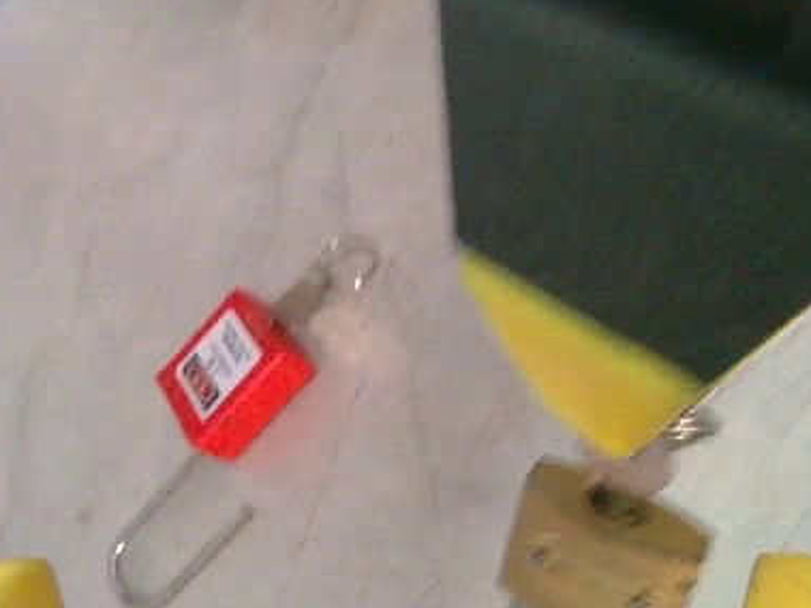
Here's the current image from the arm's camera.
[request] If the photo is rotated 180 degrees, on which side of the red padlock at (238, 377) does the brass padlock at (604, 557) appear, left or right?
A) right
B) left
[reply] B) left
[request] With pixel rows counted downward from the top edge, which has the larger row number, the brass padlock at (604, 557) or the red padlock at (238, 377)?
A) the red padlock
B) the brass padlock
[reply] B) the brass padlock
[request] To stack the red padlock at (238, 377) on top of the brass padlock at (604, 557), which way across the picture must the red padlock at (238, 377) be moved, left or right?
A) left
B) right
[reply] B) right
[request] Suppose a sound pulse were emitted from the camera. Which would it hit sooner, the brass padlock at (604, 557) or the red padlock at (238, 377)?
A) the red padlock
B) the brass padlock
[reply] B) the brass padlock
